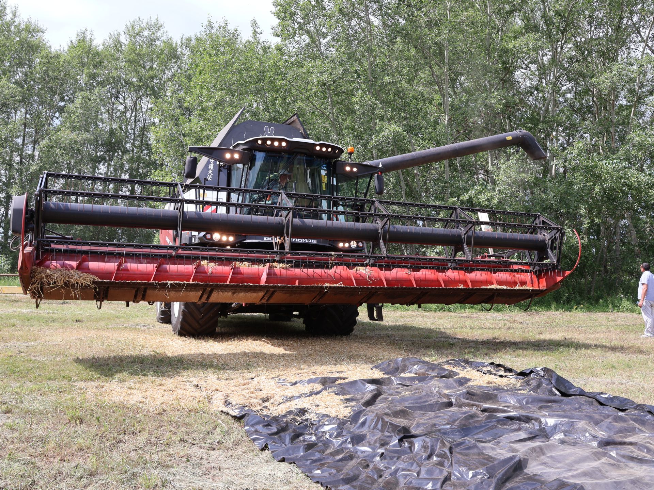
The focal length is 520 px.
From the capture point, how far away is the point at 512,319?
14.5 meters

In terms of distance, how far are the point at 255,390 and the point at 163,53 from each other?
1637 inches

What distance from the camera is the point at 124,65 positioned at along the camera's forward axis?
40.4 metres

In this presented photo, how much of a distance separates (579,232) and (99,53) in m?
37.0

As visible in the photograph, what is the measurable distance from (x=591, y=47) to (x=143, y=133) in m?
32.0

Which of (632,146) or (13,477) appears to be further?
(632,146)

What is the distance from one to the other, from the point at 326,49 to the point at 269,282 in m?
19.5

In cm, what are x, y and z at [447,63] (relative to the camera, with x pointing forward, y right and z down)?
(2192, 509, -768)

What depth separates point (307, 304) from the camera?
24.0 feet

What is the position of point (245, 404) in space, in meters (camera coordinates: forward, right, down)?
(4.50, -0.70, 1.38)

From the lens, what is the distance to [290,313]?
30.0 ft

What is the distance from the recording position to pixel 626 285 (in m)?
21.4

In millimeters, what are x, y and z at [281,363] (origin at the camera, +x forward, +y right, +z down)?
(6383, -555, 1465)

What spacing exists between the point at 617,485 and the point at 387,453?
1.26 metres

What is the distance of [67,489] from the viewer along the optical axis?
2805mm

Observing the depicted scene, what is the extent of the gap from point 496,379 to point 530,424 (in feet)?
5.41

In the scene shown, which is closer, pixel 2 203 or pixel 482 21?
pixel 482 21

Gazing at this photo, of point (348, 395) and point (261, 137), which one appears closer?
point (348, 395)

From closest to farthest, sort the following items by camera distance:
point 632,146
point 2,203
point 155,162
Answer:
1. point 632,146
2. point 2,203
3. point 155,162

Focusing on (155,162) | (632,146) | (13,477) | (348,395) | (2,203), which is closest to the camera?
(13,477)

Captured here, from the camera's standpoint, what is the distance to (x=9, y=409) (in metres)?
4.04

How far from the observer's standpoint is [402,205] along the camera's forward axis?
25.8 ft

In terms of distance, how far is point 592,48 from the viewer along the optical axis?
22.4 metres
